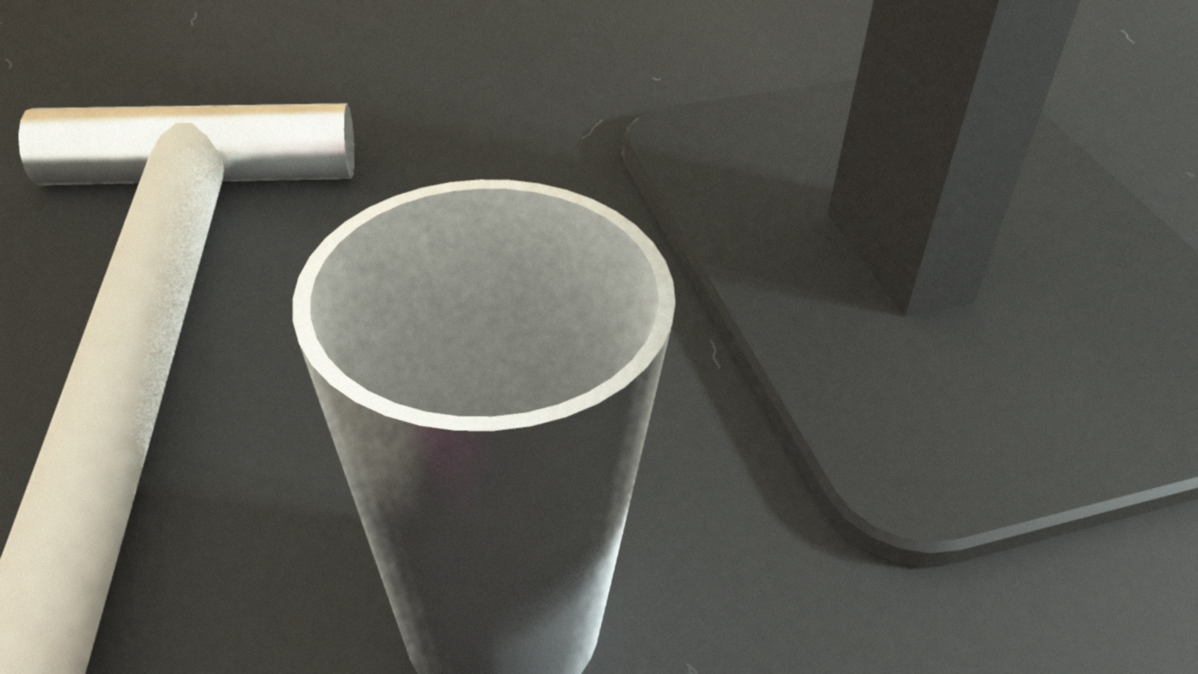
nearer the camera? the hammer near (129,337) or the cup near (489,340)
cup
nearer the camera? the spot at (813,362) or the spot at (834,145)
spot at (813,362)
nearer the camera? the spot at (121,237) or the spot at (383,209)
spot at (383,209)
